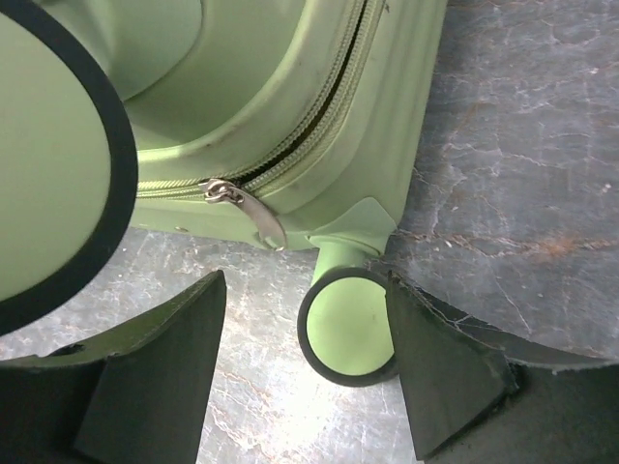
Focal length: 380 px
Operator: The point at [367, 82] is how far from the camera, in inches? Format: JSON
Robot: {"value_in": 5.5}
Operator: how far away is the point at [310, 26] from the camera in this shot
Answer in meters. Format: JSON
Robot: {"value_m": 0.123}
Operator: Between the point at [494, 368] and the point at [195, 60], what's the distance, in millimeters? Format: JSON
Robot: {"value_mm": 117}
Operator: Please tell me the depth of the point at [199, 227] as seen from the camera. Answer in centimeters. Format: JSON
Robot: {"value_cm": 24.4}
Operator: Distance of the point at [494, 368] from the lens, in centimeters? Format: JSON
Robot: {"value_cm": 6.1}
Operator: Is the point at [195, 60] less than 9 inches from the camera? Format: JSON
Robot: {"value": true}
